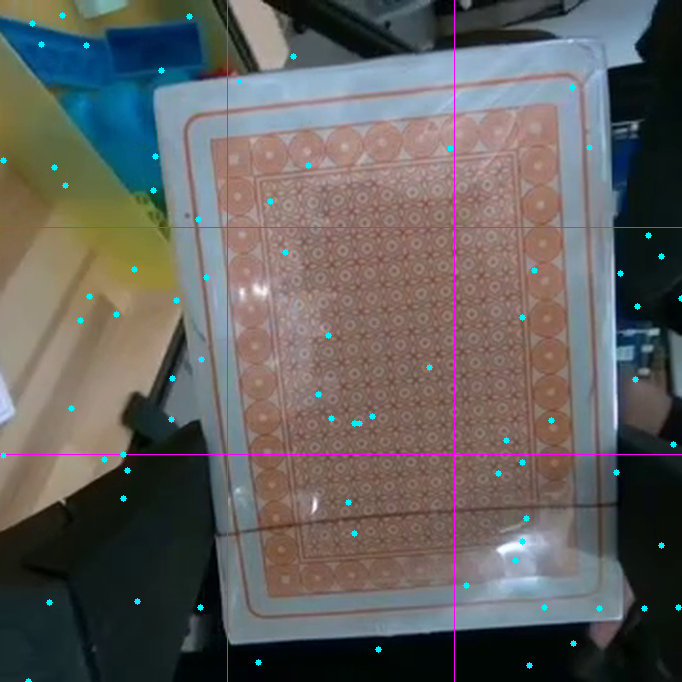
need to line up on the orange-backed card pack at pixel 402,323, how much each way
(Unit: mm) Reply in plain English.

3 mm to the left and 27 mm up should do it.

